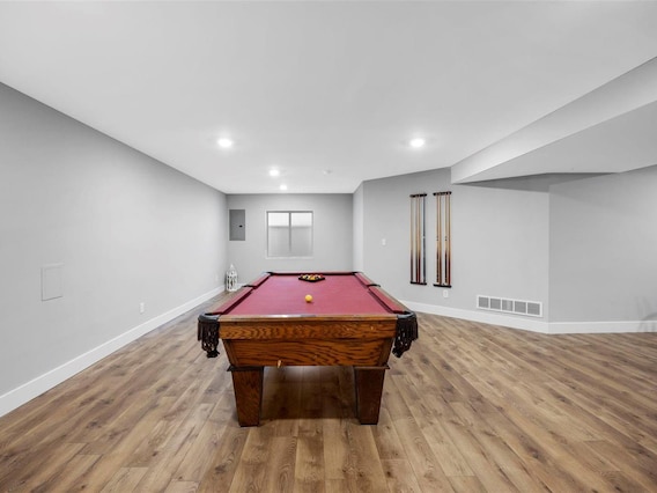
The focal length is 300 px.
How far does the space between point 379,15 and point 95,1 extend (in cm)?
136

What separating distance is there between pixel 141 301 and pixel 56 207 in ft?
5.34

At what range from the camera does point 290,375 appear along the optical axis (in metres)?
2.80

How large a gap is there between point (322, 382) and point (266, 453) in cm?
96

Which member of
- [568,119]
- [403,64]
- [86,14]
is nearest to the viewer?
[86,14]

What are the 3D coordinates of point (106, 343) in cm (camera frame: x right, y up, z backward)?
(-236, -103, -315)

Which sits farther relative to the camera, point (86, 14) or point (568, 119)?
point (568, 119)

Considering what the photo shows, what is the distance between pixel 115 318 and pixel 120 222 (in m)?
1.09

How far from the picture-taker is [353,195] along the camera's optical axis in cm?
741

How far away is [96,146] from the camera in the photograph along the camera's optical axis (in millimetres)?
3051

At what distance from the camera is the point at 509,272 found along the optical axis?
433cm

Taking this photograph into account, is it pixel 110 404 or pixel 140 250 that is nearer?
pixel 110 404

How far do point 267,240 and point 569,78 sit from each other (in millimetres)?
6255

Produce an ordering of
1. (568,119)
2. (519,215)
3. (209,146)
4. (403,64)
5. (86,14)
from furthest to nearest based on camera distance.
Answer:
(519,215) → (209,146) → (568,119) → (403,64) → (86,14)

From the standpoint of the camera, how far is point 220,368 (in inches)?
114

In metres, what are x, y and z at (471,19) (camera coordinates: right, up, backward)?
(0.73, 1.17, -1.55)

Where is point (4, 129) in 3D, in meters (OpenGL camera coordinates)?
(-2.35, 0.85, -2.13)

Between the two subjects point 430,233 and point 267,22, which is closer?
point 267,22

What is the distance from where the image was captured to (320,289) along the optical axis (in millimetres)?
2943

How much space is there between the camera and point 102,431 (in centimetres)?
193

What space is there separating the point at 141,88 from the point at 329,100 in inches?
55.2

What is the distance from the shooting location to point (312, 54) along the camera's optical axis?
72.0 inches

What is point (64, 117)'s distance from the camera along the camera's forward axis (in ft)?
8.70
